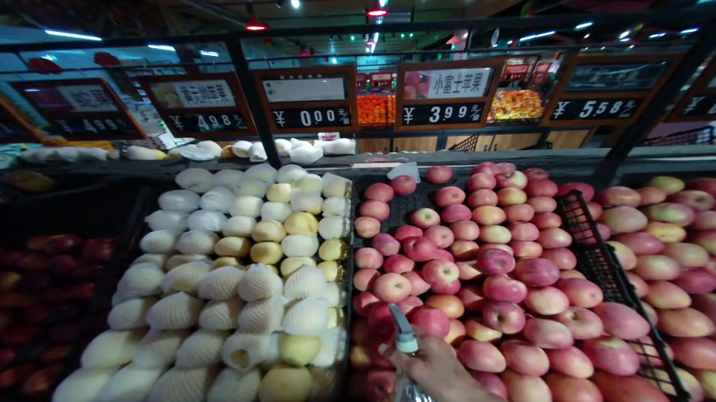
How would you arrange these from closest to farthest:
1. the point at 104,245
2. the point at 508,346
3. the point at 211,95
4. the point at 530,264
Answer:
the point at 508,346 → the point at 530,264 → the point at 104,245 → the point at 211,95

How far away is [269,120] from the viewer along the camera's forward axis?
0.827 m

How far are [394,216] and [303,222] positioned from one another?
257 millimetres

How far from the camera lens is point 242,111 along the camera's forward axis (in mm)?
822

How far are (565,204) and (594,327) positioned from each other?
0.385 m

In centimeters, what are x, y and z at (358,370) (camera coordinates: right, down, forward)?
(0.1, 44.3, 43.6)

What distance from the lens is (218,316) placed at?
461mm

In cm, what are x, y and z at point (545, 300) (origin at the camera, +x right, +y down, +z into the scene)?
(36.8, 26.0, 45.2)

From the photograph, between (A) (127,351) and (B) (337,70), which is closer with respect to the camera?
(A) (127,351)

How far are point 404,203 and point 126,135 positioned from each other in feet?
3.322

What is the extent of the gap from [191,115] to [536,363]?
1.208m

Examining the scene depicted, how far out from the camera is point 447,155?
3.618 ft

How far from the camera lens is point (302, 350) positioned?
1.394 ft

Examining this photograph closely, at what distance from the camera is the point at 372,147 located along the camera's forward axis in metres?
3.241

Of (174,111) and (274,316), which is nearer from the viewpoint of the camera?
(274,316)

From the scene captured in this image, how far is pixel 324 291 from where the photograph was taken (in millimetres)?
509

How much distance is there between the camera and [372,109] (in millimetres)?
3157

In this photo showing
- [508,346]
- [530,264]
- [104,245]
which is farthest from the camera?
[104,245]

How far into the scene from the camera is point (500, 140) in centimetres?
329.0

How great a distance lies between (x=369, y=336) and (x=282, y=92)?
866mm

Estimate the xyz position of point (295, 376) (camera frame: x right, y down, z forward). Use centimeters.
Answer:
(-11.1, 41.5, 39.6)

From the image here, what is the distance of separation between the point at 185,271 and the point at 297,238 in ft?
0.818

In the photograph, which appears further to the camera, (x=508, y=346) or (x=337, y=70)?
(x=337, y=70)
